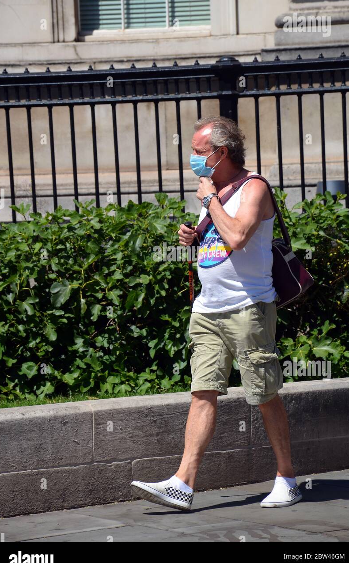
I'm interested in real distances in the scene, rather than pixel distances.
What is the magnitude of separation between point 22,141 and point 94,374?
420 inches

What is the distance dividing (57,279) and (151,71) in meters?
2.46

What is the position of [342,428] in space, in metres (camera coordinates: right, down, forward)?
(1.09, 0.96, 10.85)

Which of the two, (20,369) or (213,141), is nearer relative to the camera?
(213,141)

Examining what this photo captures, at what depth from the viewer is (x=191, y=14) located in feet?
73.8

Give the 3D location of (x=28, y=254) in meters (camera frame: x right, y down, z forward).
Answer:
(-1.00, -0.18, 11.40)

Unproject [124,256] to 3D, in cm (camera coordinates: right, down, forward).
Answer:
(-34, -17, 1140)

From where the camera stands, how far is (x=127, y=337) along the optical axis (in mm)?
11322

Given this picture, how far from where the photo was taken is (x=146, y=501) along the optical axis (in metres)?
9.74

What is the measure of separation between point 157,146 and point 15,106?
4.14 ft

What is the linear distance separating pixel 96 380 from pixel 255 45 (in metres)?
11.1

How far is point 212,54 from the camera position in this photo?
70.7 ft

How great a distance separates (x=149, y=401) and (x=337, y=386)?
1.50 m

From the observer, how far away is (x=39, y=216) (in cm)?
1212

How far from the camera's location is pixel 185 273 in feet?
37.2

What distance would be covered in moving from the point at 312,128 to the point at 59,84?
7.44 metres

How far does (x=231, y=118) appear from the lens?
42.2 feet

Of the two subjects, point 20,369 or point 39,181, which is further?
point 39,181

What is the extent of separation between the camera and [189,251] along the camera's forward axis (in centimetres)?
1126

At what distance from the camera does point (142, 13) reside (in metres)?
22.6

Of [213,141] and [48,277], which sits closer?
[213,141]
